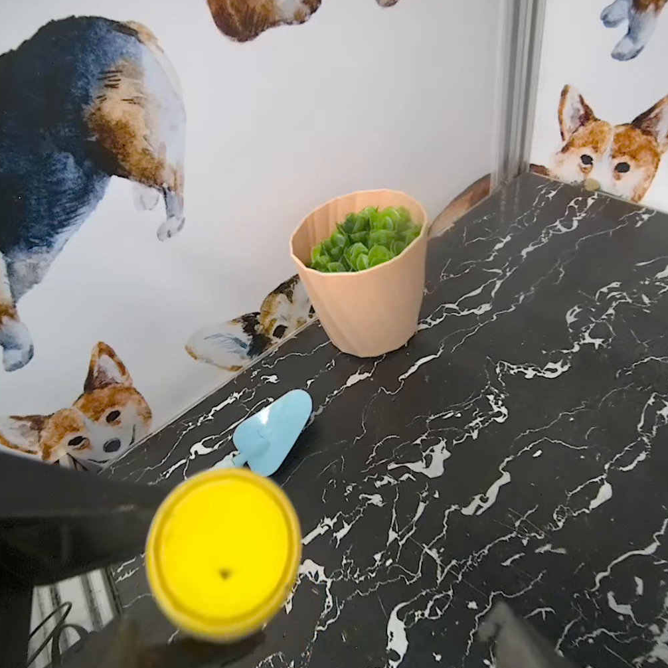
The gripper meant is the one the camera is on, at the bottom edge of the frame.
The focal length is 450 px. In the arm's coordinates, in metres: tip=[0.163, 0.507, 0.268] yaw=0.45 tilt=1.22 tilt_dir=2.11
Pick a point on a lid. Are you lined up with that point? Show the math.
Lid: pixel (224, 555)
Going straight down, the gripper lands at: (320, 640)
Error right in the picture ≈ -0.014 m
Error up in the picture ≈ 0.009 m
Picture right, in the arm's axes = (cos(yaw), sin(yaw)) = (cos(0.45), sin(0.45)) = (0.900, 0.435)
Picture up, in the arm's axes = (-sin(yaw), cos(yaw)) = (-0.435, 0.900)
Move = error right * picture right + error up * picture up = -0.014 * (0.900, 0.435) + 0.009 * (-0.435, 0.900) = (-0.017, 0.002) m
New position = tip + move = (0.163, 0.507) + (-0.017, 0.002) = (0.146, 0.509) m
Length of the move = sqrt((-0.017)^2 + 0.002^2) = 0.017 m
Lined up (within 0.02 m)? 0.017 < 0.02, so yes
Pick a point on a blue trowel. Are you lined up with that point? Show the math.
Blue trowel: pixel (275, 431)
Going straight down, the gripper lands at: (320, 640)
Error right in the picture ≈ -0.104 m
Error up in the picture ≈ 0.241 m
Picture right, in the arm's axes = (cos(yaw), sin(yaw)) = (cos(0.45), sin(0.45)) = (0.900, 0.435)
Picture up, in the arm's axes = (-sin(yaw), cos(yaw)) = (-0.435, 0.900)
Move = error right * picture right + error up * picture up = -0.104 * (0.900, 0.435) + 0.241 * (-0.435, 0.900) = (-0.198, 0.172) m
New position = tip + move = (0.163, 0.507) + (-0.198, 0.172) = (-0.035, 0.679) m
Length of the move = sqrt((-0.198)^2 + 0.172^2) = 0.262 m
Lined up (within 0.02 m)? 0.262 >= 0.02, so no
